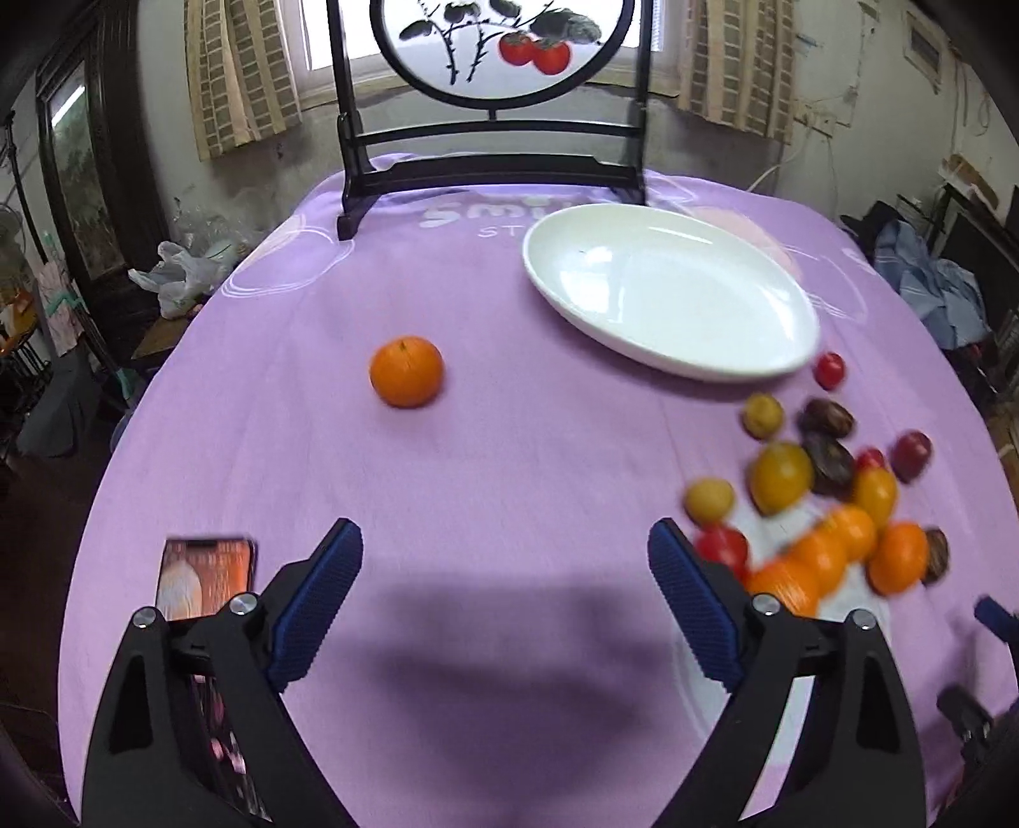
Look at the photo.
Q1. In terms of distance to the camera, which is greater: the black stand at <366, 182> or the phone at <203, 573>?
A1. the black stand

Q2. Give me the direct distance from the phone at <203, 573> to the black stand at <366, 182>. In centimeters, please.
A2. 45.7 cm

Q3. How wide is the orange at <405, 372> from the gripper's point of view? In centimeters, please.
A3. 4.4 cm

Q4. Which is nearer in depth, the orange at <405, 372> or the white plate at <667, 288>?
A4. the orange

